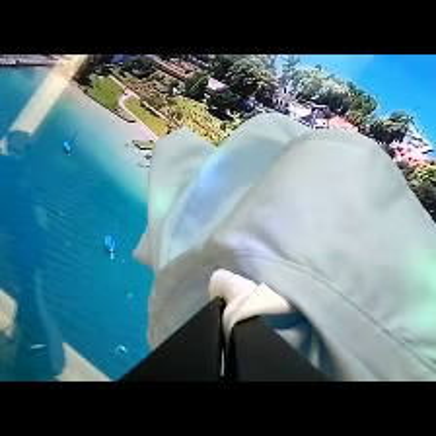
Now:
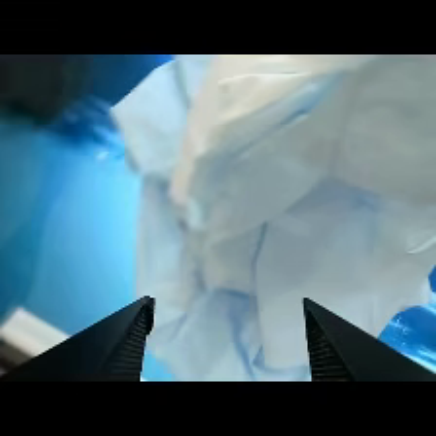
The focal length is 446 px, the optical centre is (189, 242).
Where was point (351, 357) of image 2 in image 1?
on the gripper
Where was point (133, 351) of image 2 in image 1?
on the gripper
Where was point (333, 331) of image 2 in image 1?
on the gripper
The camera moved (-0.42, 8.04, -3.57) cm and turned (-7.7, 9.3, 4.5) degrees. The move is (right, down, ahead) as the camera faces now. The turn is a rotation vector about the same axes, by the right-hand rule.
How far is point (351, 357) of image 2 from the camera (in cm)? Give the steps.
In image 1: it moves with the camera, so can't triangulate
Depth by eye ≈ 11.9 cm
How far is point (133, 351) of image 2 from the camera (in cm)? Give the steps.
In image 1: it moves with the camera, so can't triangulate
Depth by eye ≈ 14.4 cm
